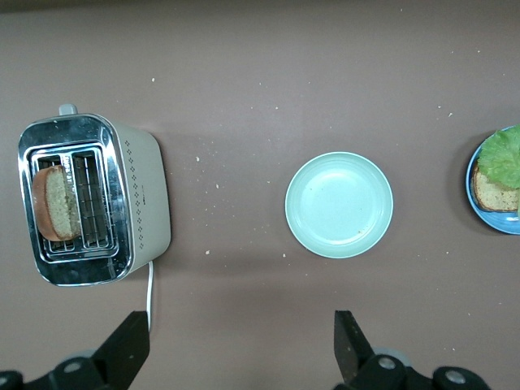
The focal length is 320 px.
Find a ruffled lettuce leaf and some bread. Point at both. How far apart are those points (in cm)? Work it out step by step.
Ruffled lettuce leaf: at (499, 158), depth ~ 54.9 cm
Bread: at (54, 206), depth ~ 41.9 cm
Offset across the image ~ 70.0 cm
Depth offset = 54.9 - 41.9 = 13.0 cm
Total distance = sqrt(offset across the image**2 + depth offset**2) = sqrt(70.0**2 + 13.0**2) = 71.2 cm
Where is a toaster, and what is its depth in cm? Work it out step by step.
Pixel: (110, 162)
Edges: (83, 114), (107, 282)
Span in the image = sqrt((107 - 83)**2 + (282 - 114)**2) = 170 px
Real span ~ 24.2 cm
Distance from the camera = focal length * real span / span in the image = 320 * 24.2 / 170 = 45.6 cm
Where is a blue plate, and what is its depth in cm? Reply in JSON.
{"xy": [506, 223], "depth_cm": 57.4}
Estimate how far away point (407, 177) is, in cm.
59.5
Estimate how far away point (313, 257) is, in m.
0.614
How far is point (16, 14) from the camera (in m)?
0.617
